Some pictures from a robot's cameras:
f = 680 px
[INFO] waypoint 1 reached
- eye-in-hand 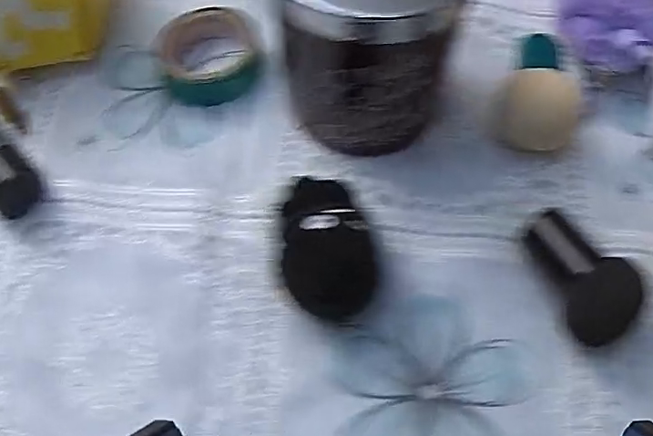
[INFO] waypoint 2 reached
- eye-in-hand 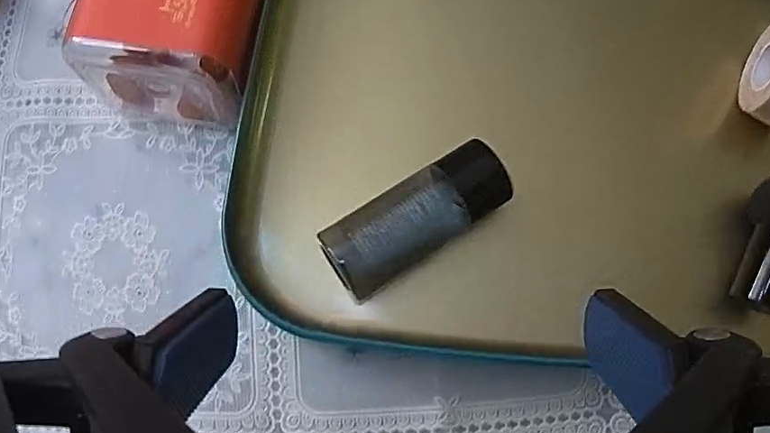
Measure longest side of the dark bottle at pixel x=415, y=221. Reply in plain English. The estimated length of the dark bottle at pixel x=415, y=221 is 7.0 centimetres.
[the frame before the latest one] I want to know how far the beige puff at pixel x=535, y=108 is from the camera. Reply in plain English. From where the picture was taken, the beige puff at pixel x=535, y=108 is about 28.1 centimetres away.
